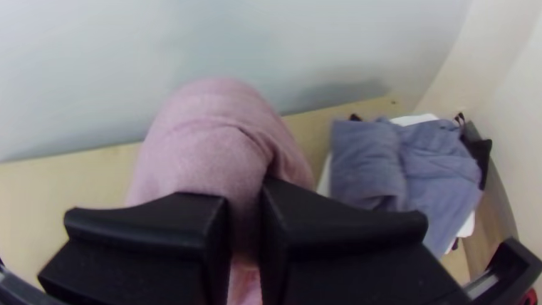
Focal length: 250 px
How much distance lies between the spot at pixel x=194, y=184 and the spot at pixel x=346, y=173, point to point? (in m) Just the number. 0.257
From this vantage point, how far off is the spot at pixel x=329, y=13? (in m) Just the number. 0.343
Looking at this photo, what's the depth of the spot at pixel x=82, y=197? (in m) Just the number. 0.363
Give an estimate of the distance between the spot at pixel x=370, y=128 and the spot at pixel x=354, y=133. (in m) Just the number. 0.025
